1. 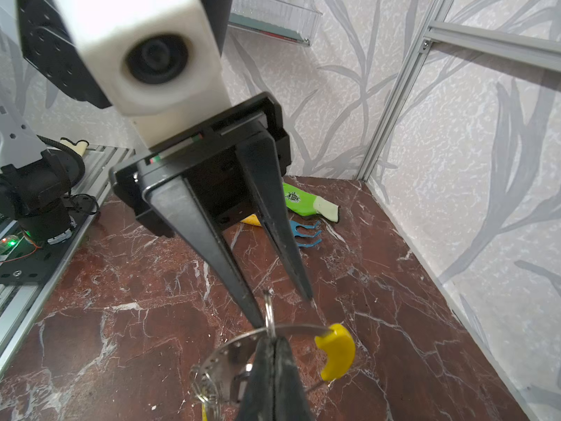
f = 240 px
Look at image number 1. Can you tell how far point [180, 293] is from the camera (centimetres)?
It's 38.9 cm away.
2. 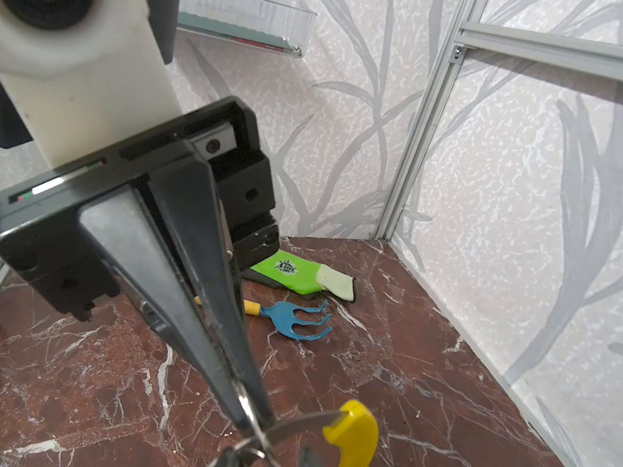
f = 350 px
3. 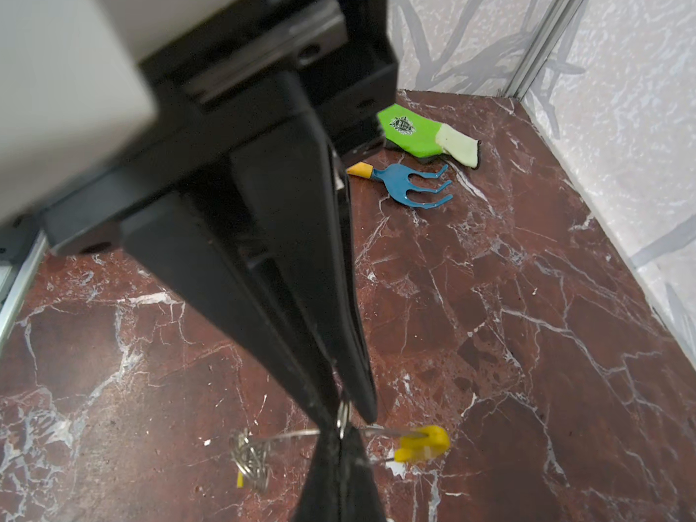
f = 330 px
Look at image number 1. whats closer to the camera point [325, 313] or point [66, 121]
The nearer one is point [325, 313].
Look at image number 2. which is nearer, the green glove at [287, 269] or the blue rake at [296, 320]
The blue rake is nearer the lens.
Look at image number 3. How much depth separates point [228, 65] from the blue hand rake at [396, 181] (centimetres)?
Roughly 39.0 cm farther from the camera.
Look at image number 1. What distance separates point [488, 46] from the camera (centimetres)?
Somewhere near 45.0 cm.
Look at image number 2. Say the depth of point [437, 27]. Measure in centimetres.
Looks like 70.1 cm.
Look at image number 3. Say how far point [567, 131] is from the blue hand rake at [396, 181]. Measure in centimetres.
I'd say 36.6 cm.
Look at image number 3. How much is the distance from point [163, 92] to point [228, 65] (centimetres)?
Somewhere around 1.6 cm.
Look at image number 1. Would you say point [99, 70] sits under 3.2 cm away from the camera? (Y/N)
N
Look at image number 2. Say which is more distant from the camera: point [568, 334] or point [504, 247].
Point [504, 247], I'd say.
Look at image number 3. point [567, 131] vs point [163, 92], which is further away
Point [567, 131], I'd say.
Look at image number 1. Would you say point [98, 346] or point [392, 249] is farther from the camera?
That would be point [392, 249].
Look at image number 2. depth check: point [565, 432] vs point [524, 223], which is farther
Point [524, 223], by depth.
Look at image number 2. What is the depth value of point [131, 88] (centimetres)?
Roughly 12.0 cm.
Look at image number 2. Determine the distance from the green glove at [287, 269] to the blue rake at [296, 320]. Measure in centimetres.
Approximately 10.9 cm.
